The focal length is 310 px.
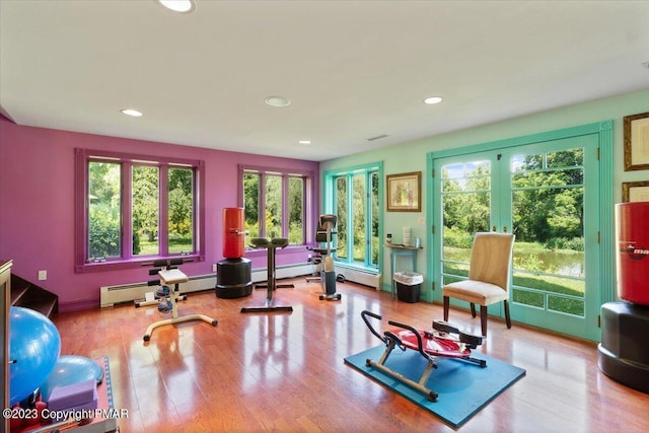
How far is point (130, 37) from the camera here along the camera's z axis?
1985mm

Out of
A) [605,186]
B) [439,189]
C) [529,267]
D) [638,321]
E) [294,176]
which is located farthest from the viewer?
[294,176]

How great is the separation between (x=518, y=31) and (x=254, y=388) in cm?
308

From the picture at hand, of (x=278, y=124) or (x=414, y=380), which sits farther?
(x=278, y=124)

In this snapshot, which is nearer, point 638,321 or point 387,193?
point 638,321

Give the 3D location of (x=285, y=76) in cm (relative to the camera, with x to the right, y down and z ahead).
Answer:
(-33, -117, 257)

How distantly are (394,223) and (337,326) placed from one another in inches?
89.8

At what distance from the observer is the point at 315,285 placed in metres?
5.84

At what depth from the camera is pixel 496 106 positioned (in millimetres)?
3326

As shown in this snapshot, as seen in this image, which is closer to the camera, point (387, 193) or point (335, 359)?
point (335, 359)

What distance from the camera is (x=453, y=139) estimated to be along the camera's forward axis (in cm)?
439

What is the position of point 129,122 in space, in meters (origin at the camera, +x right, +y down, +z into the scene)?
(-2.44, -1.18, 3.85)

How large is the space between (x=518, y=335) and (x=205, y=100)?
4.19 metres

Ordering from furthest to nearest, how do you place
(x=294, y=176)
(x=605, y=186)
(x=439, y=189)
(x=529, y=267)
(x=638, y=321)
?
(x=294, y=176) > (x=439, y=189) > (x=529, y=267) > (x=605, y=186) > (x=638, y=321)

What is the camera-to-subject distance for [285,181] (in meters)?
6.49

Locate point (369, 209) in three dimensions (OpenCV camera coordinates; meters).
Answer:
(0.88, -0.14, 6.04)

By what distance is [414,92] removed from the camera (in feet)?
9.62

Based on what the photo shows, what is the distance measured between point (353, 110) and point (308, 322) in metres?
2.59

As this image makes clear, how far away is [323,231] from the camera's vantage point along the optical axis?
17.8ft

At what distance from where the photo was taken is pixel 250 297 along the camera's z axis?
501 centimetres

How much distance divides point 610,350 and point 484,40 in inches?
104

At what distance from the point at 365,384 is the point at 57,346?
2.17 meters

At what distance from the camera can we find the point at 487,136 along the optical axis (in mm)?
4020
